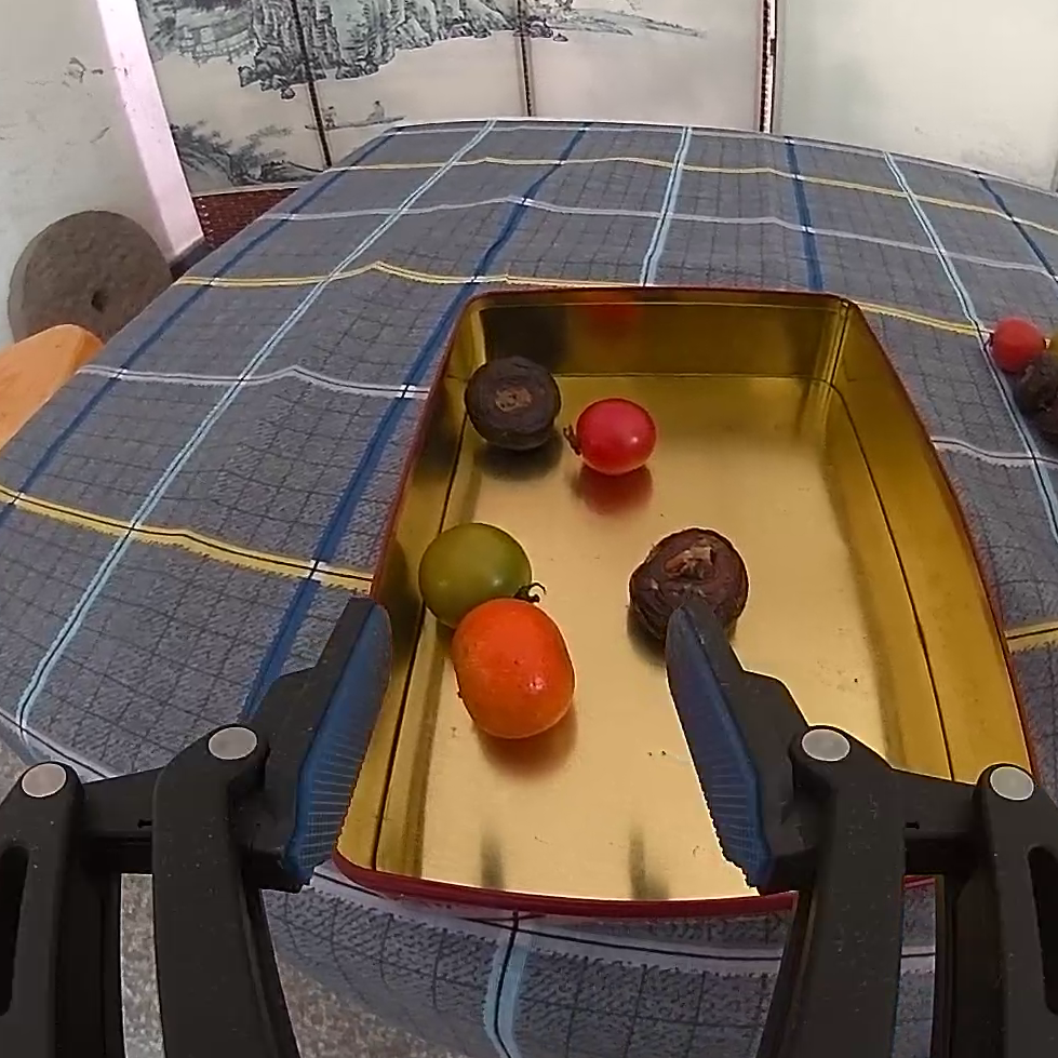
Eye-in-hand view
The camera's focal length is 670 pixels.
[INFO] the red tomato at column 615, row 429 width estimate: 3.1 cm.
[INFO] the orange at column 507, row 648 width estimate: 3.2 cm.
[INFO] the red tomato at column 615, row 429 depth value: 25.3 cm.
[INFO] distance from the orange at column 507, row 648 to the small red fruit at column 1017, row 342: 31.1 cm.
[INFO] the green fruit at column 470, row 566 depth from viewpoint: 20.2 cm.
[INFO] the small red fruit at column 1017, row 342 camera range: 28.3 cm.
